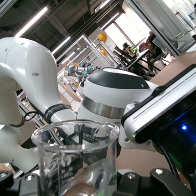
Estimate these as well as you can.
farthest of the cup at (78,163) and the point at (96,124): The point at (96,124).
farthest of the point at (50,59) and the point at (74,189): The point at (50,59).
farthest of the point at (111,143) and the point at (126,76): The point at (126,76).
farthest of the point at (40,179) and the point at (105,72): The point at (105,72).
